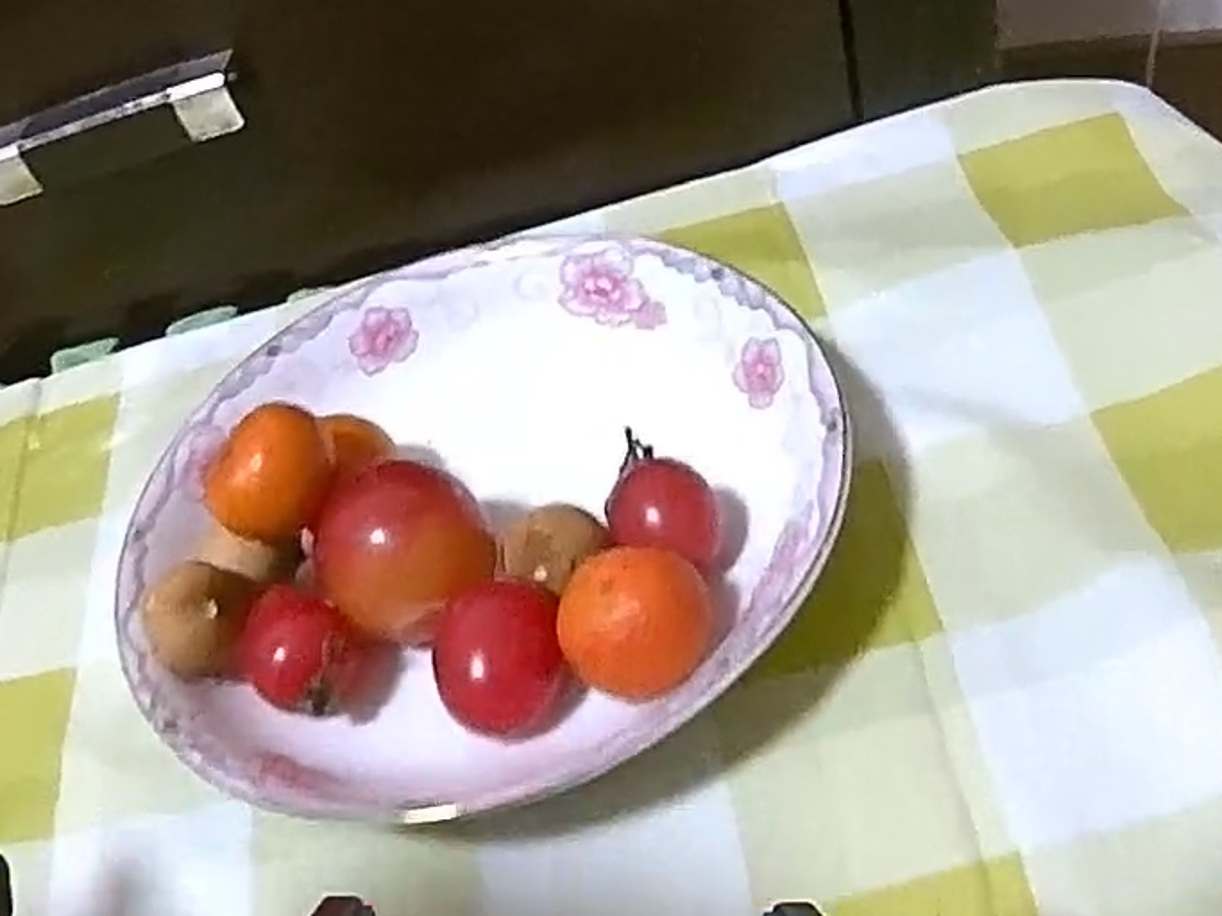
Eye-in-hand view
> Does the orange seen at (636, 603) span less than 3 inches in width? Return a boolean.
True
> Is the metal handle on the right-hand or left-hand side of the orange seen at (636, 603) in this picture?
Left.
